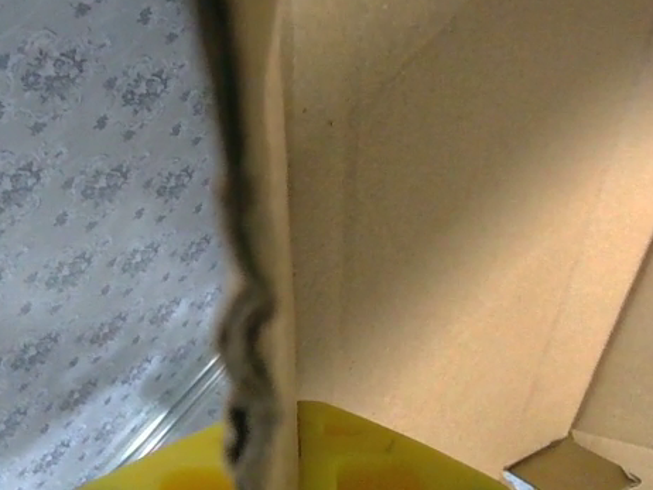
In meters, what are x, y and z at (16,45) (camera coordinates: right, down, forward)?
(-0.193, -0.124, 0.323)

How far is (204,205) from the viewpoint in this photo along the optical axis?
0.592 metres

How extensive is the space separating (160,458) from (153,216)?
483 millimetres

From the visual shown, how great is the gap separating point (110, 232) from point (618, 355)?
402mm

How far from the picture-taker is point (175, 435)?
766 mm

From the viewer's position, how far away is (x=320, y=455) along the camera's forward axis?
7.5 cm

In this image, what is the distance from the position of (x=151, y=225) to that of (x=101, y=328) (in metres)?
0.123

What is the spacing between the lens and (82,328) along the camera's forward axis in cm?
52.9

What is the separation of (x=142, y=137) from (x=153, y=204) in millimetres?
81

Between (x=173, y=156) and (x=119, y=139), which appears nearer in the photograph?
(x=119, y=139)

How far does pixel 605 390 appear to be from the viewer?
299mm

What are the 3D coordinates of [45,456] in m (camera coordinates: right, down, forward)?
(-0.309, 0.234, 0.590)

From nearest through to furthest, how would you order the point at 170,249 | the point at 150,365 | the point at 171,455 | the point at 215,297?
1. the point at 171,455
2. the point at 170,249
3. the point at 150,365
4. the point at 215,297

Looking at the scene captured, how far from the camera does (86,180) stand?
0.431 metres

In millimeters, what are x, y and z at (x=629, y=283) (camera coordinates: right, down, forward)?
(138, 17, 263)

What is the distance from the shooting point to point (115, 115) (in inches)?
16.58

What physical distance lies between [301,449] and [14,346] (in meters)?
0.472

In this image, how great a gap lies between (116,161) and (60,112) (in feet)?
0.257

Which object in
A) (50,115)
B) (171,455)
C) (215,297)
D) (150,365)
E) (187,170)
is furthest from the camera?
(215,297)

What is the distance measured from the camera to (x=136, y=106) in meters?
0.435

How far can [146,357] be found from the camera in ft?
2.180

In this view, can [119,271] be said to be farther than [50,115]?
Yes

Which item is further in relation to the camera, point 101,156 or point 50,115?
point 101,156
